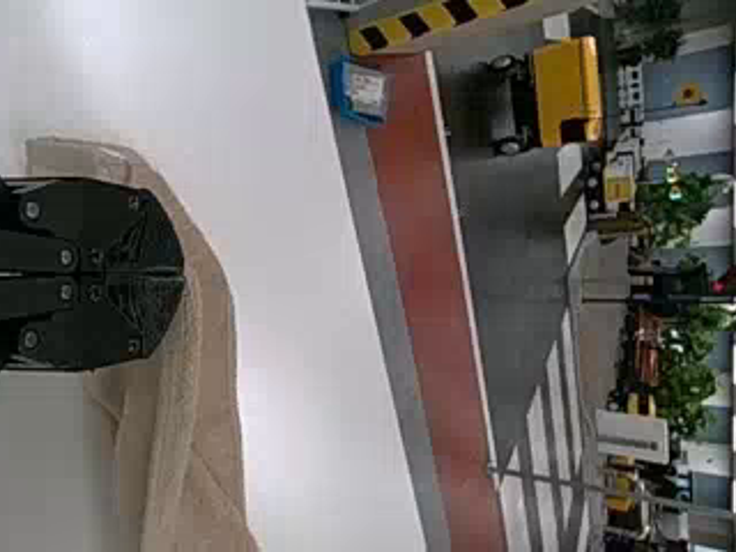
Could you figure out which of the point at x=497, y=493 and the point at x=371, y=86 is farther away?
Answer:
the point at x=497, y=493
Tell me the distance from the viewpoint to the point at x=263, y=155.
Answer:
about 0.49 m
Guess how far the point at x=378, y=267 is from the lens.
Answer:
about 2.33 m
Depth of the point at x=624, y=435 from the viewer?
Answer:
about 7.19 m
